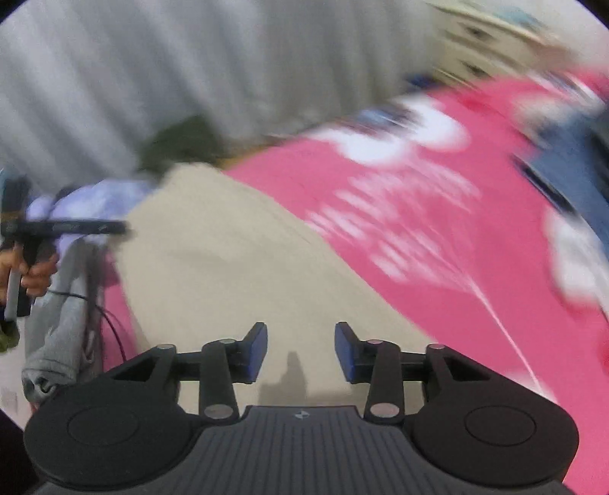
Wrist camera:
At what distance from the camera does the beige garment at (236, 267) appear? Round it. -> 29 centimetres
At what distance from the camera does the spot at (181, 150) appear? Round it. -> 103 centimetres
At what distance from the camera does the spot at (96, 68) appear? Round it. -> 69 centimetres
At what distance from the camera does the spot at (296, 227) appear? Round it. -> 29 centimetres
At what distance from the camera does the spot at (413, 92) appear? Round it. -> 121 centimetres
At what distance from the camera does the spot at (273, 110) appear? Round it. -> 112 centimetres
